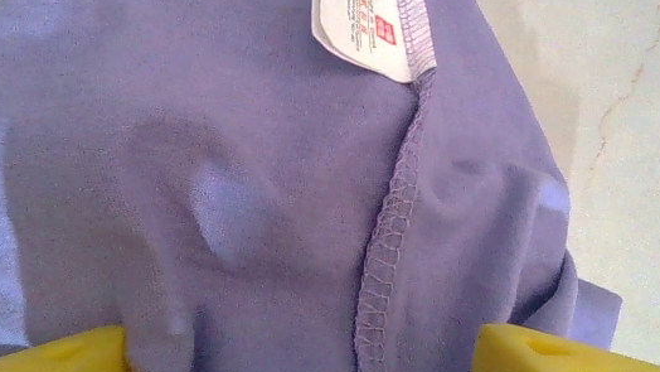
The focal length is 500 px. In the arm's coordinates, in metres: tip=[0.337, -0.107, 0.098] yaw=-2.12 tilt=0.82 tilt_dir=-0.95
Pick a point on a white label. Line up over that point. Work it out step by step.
White label: at (359, 13)
Spot straight below the gripper: (300, 349)
Error right in the image: about 0.013 m
Error up in the image: about 0.074 m
Image right, in the arm's axes = (cos(yaw), sin(yaw)) = (cos(-2.12), sin(-2.12)) = (-0.522, -0.853)
Image up, in the arm's axes = (-sin(yaw), cos(yaw)) = (0.853, -0.522)
Move = error right * image right + error up * image up = 0.013 * (-0.522, -0.853) + 0.074 * (0.853, -0.522) = (0.056, -0.050) m
Goal = tip + move = (0.337, -0.107) + (0.056, -0.050) = (0.393, -0.157) m
Distance to move = sqrt(0.056^2 + (-0.050)^2) = 0.075 m
Lined up already (within 0.02 m)? 0.075 >= 0.02, so no
